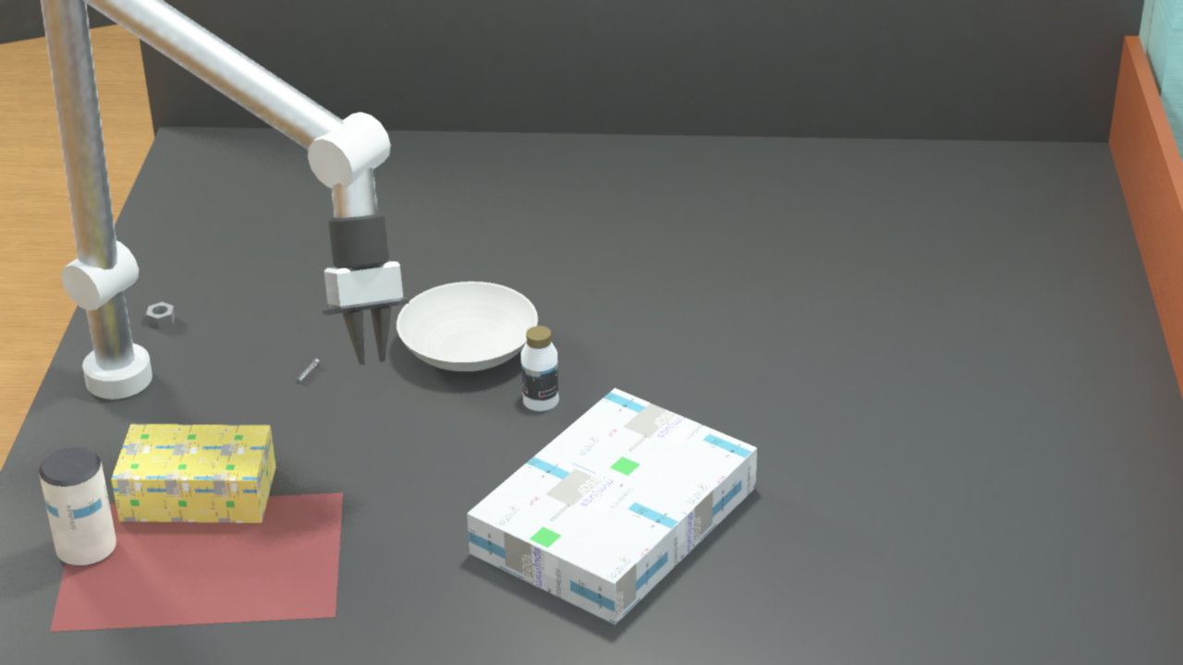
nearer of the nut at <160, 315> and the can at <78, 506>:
can
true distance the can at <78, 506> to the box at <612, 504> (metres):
0.58
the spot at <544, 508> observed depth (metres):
2.27
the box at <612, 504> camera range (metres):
2.27
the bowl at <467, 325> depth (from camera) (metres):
2.65
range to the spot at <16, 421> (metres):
3.57
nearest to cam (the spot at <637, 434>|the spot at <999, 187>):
spot at <637, 434>
